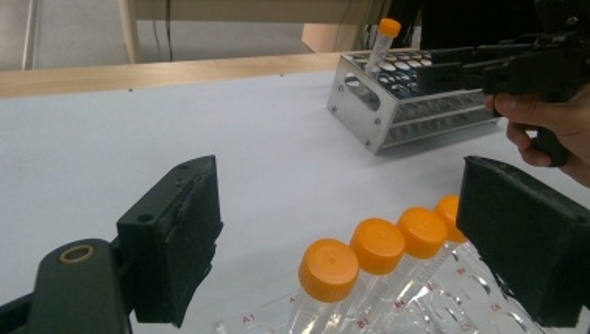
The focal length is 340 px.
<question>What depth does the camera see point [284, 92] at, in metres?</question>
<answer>Depth: 0.454 metres.</answer>
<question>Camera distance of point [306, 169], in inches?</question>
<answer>Somewhere near 13.6 inches.</answer>
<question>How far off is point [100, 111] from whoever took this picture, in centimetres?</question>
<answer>Roughly 35.9 centimetres from the viewpoint.</answer>
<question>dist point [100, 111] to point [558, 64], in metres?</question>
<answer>Somewhere around 0.412 metres.</answer>
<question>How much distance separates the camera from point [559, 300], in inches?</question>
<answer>Roughly 2.7 inches from the viewpoint.</answer>
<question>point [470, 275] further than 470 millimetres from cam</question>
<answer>No</answer>
